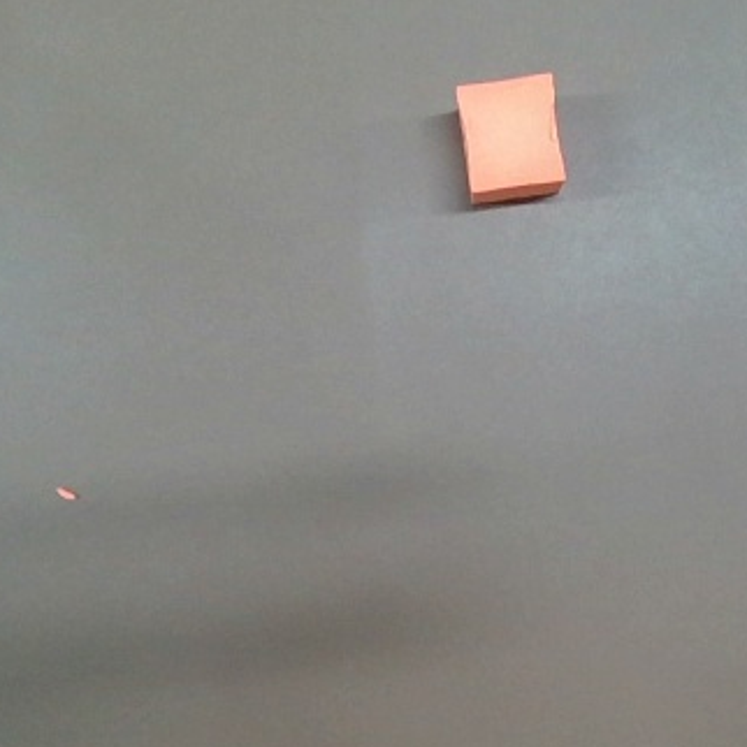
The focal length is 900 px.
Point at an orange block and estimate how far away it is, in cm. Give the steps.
Position in the image: (513, 138)
Endpoints: (463, 147), (557, 134)
Size in pixels = √((557 − 463)² + (147 − 134)²) = 95 px
Actual size ≈ 5.9 cm
Depth = focal length × actual size ÷ size in pixels = 900 × 5.9 ÷ 95 = 55.9 cm
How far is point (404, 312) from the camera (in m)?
0.622
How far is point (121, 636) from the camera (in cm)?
66.7
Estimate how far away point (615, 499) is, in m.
0.648
